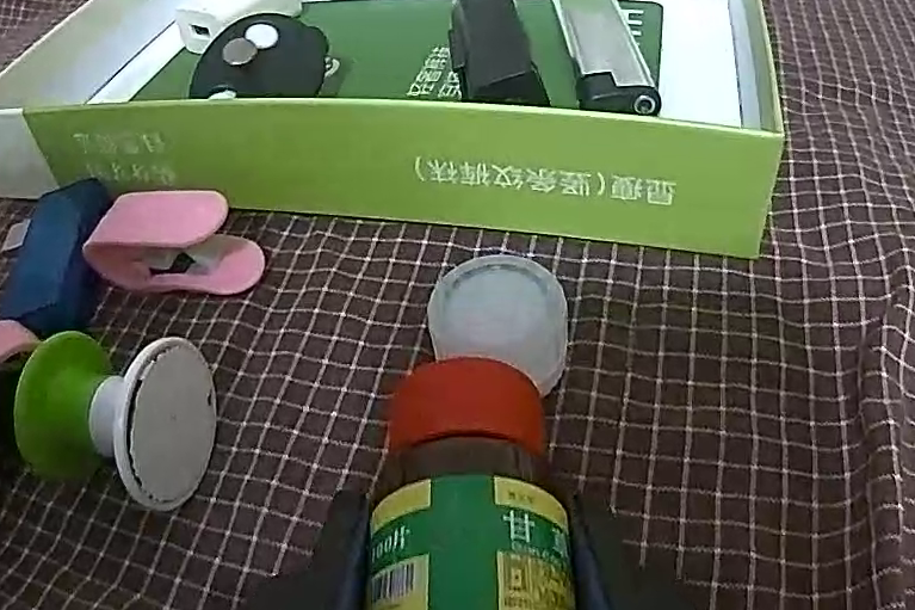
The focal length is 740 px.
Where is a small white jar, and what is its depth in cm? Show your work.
Pixel: (500, 315)
Opposite edges: (433, 291), (568, 338)
Span in pixels = sqrt((568 - 433)^2 + (338 - 291)^2) = 143 px
True span: about 2.8 cm
Depth = focal length * true span / span in pixels = 740 * 2.8 / 143 = 14.5 cm
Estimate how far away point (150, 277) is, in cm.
17.7
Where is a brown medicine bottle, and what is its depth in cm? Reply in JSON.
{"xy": [474, 544], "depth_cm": 9.7}
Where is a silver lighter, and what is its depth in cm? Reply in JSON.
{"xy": [605, 53], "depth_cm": 20.4}
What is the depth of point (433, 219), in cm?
17.7
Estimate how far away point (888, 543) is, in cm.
10.8
